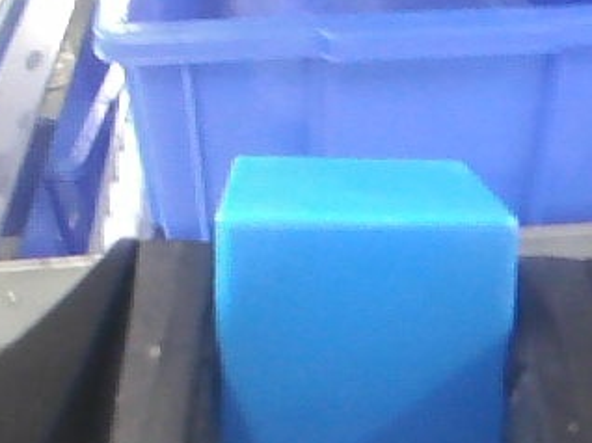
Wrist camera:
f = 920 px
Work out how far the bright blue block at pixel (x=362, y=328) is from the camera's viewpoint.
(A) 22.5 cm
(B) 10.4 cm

B

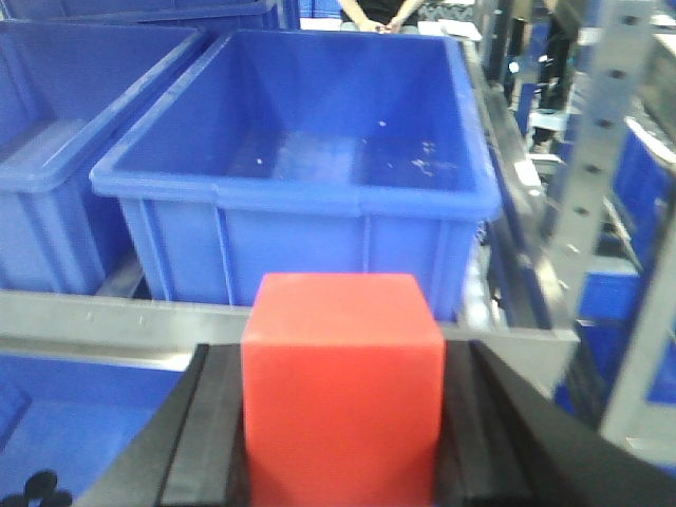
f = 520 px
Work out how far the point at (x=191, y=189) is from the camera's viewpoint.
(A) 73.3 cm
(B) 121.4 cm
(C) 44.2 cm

C

